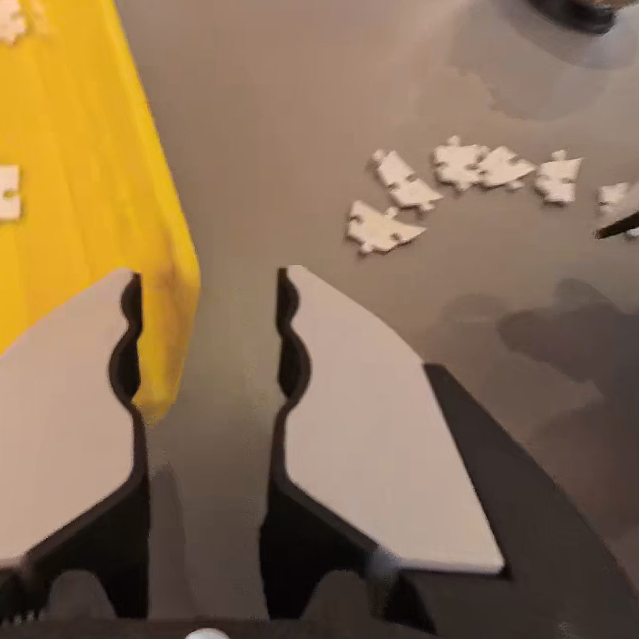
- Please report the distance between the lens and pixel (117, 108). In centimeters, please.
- 14.2 centimeters
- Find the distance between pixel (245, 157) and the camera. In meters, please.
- 0.273 meters
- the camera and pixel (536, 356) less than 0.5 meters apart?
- Yep
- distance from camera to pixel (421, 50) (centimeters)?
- 37.1 centimeters
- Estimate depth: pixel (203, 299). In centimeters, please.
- 22.8 centimeters
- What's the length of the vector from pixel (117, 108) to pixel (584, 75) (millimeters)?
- 394 millimeters
